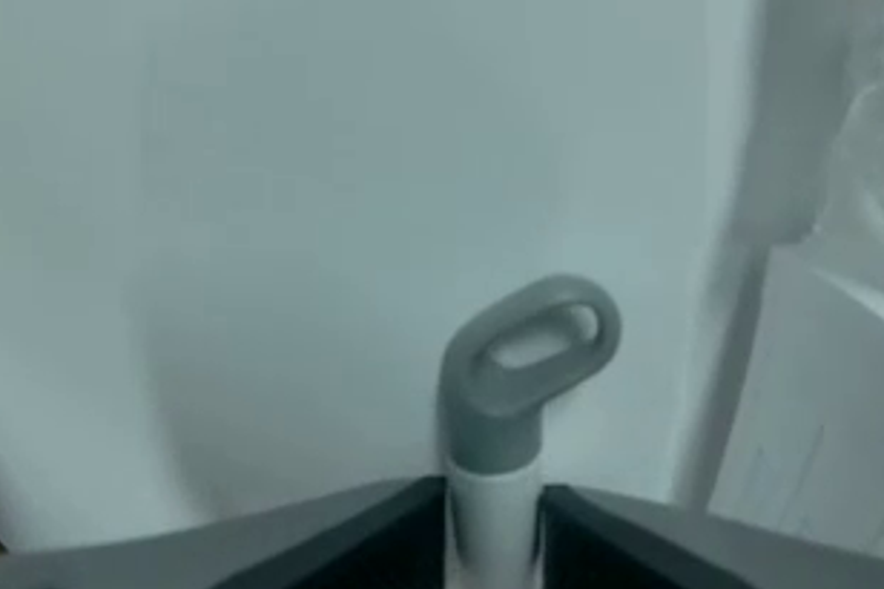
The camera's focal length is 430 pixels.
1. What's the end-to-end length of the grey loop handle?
It's about 47 mm long.
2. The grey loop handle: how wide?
The grey loop handle: about 24 mm.
